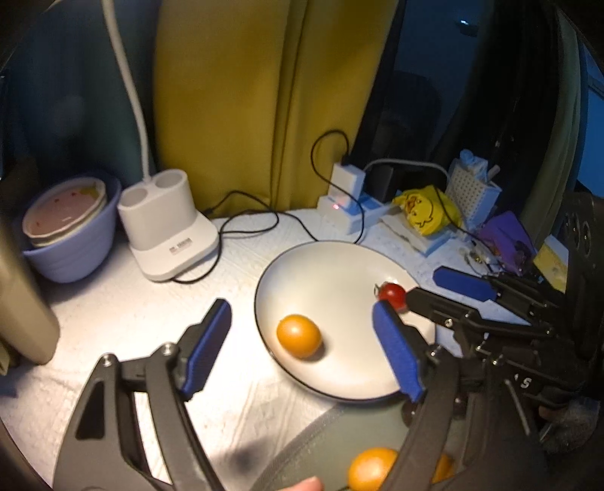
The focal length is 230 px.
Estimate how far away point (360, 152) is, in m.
0.39
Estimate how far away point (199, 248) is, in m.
0.24
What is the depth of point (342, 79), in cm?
22.4
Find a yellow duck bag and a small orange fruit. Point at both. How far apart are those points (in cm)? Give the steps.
Yellow duck bag: at (426, 211), depth ≈ 32.0 cm
Small orange fruit: at (298, 336), depth ≈ 16.7 cm
Gap in the image plane ≈ 23.2 cm
Depth gap = 32.0 - 16.7 = 15.3 cm
Distance = √(gap in the image plane² + depth gap²) = √(23.2² + 15.3²) = 27.8 cm
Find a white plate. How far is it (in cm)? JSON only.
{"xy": [339, 272], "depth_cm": 25.9}
